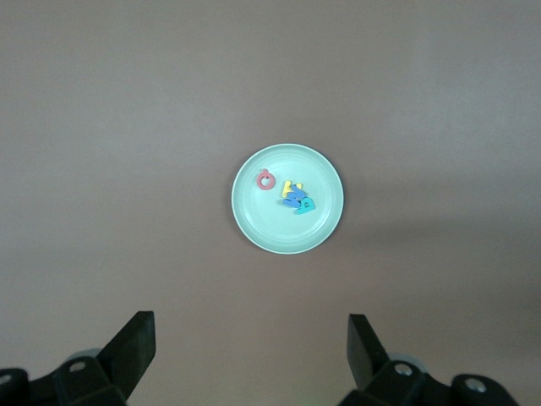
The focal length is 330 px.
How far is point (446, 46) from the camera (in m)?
0.566
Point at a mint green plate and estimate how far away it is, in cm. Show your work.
Location: (271, 224)
Edge pixels: (232, 198), (343, 198)
Size in pixels = 343 - 232 = 111 px
True size ≈ 20.0 cm
Depth = focal length * true size / size in pixels = 330 * 20.0 / 111 = 59.5 cm
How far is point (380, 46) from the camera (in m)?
0.568
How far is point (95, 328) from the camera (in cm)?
65.7
